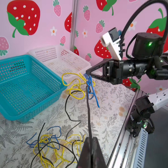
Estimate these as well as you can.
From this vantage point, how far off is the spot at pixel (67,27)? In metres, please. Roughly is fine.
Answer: 0.86 metres
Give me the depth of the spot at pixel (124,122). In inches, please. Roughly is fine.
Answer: 20 inches
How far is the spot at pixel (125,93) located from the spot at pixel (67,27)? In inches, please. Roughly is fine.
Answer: 28 inches
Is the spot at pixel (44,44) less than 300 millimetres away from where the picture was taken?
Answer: No
